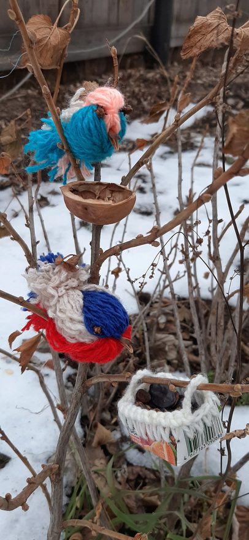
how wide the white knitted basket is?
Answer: The white knitted basket: about 2.2 in.
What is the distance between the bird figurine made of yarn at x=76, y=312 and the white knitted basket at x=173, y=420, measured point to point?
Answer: Around 3.0 in.
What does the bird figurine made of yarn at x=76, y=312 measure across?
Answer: Roughly 1.6 in.
